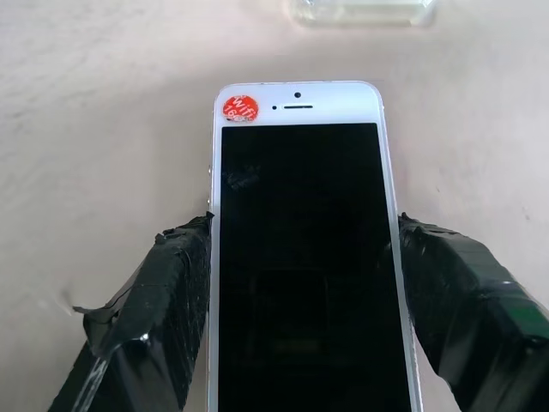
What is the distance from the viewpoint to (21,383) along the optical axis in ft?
0.298

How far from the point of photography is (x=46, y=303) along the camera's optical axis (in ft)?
0.323

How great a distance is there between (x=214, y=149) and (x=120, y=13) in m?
0.084

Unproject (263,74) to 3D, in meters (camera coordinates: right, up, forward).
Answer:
(-0.002, 0.051, 0.130)

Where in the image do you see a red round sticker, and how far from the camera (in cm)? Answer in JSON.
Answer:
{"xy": [241, 108], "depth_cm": 11.1}

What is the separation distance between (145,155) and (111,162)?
12mm

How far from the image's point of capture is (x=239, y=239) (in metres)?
0.100

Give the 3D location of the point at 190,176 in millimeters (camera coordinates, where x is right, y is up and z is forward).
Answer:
(-27, 10, 115)

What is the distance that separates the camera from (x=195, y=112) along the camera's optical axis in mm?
123

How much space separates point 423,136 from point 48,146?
133 millimetres

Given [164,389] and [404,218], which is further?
[404,218]

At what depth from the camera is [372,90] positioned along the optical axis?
0.112 meters

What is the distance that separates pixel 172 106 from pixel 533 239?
0.130 m

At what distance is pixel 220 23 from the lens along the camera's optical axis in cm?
13.8

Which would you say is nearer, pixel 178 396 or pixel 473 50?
pixel 178 396

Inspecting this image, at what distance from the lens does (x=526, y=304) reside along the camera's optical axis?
5.7cm

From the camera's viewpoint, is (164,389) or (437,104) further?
(437,104)

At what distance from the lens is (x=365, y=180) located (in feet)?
0.341
